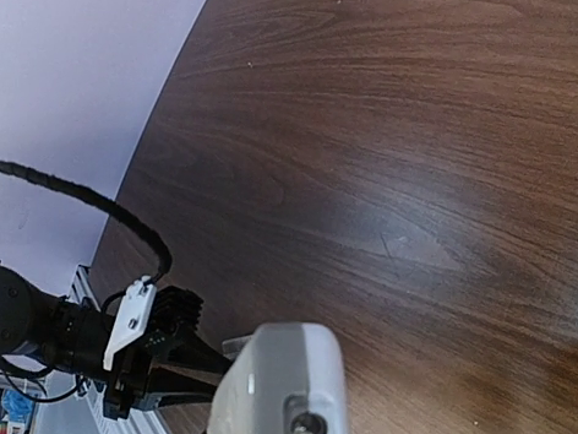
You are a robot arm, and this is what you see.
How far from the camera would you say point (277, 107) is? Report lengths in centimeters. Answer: 41.9 centimeters or so.
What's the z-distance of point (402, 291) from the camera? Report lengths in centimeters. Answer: Maybe 25.7 centimeters.
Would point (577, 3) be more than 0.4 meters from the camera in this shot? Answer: no
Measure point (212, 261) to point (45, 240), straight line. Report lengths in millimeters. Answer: Estimated: 461 millimeters.
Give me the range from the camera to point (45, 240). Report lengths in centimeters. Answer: The camera is 68.5 centimeters from point (45, 240).
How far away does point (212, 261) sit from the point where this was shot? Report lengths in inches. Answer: Close to 16.5 inches.
